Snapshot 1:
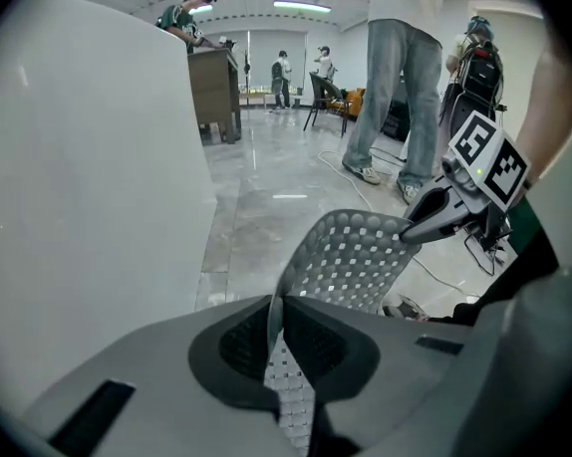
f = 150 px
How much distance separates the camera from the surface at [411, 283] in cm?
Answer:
40 centimeters
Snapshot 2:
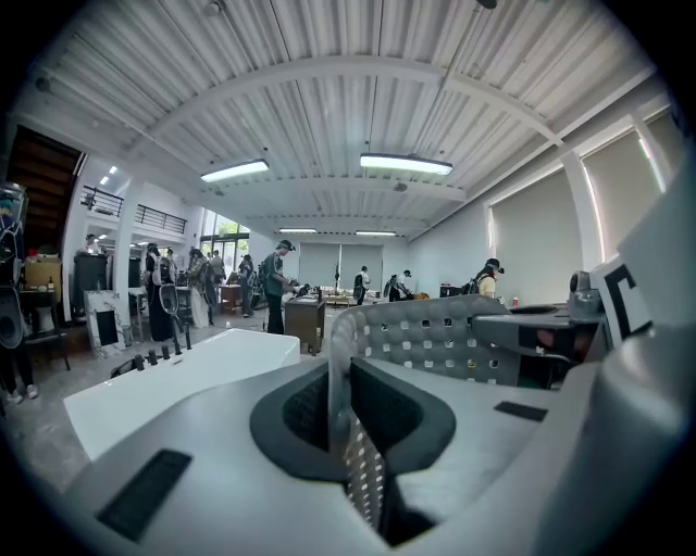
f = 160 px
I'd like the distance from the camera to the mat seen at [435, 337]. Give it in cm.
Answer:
16 centimeters
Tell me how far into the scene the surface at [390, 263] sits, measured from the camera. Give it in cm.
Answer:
455 centimeters
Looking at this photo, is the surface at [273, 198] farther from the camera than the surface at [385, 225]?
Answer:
no
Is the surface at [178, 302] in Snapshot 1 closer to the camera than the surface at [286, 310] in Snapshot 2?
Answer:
yes
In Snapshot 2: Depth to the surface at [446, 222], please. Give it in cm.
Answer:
337 centimeters
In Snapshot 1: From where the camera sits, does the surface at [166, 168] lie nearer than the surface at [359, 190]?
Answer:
yes
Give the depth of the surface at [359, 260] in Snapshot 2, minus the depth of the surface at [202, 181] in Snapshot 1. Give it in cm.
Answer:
409 centimeters
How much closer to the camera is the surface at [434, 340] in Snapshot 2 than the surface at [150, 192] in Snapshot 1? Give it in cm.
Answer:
3 centimeters
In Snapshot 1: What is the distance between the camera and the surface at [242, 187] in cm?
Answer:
67 centimeters
